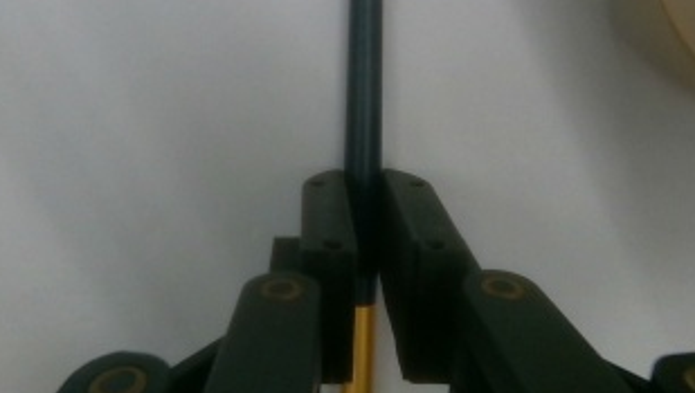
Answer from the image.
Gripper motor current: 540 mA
Question: What's the distance to the dark brush handle at [363, 55] from the camera position in centimeters? Just the number.
Answer: 9.9

Question: the depth at the point at [37, 270] in centimeters? Just the number.
Answer: 10.9

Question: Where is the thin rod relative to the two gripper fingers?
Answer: Between the two fingers.

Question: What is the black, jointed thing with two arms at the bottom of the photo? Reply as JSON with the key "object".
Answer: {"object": "robot gripper"}

Question: Judge whether the point at [259, 140] lies more than 7 centimetres away from the camera.
Answer: Yes.

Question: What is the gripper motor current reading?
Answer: The gripper motor current is 540 mA.

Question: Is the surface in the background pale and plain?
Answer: Yes, it is.

